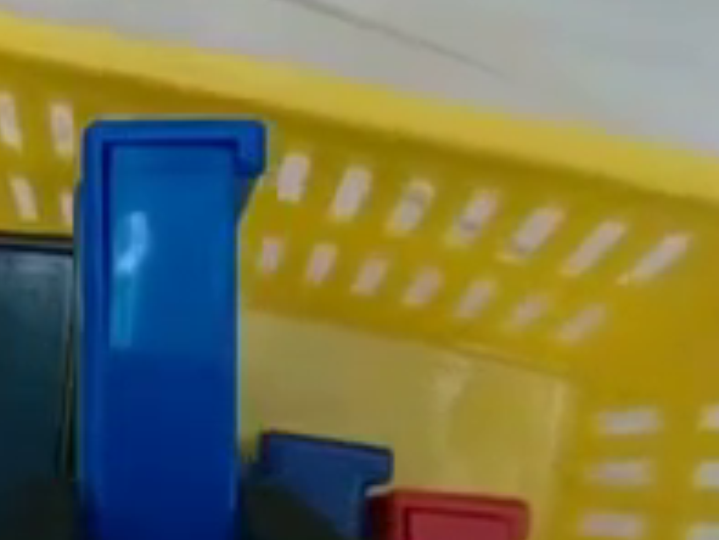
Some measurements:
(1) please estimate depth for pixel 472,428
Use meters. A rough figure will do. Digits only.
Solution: 0.18
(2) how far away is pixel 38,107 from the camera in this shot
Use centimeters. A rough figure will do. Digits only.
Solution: 14
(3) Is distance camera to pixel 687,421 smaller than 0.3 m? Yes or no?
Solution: yes
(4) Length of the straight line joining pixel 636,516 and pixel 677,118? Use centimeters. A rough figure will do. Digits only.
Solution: 7
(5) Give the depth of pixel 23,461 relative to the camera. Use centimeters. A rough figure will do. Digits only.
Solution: 14
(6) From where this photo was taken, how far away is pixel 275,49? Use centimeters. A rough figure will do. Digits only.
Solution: 19
